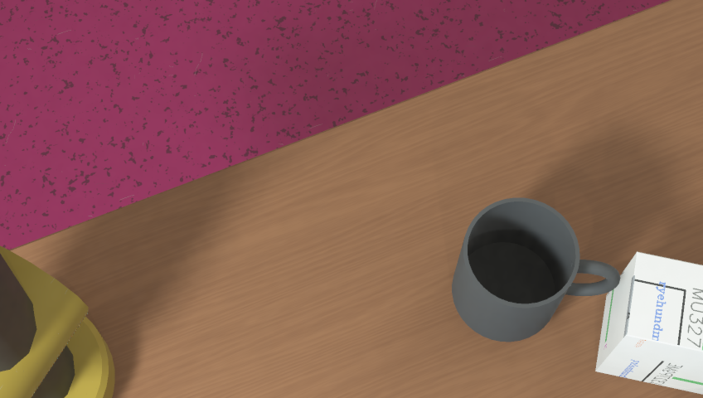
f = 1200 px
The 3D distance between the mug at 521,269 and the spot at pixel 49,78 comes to 1.18 meters.
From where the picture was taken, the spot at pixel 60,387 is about 0.85 meters away.
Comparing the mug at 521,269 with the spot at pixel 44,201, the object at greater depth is the spot at pixel 44,201.
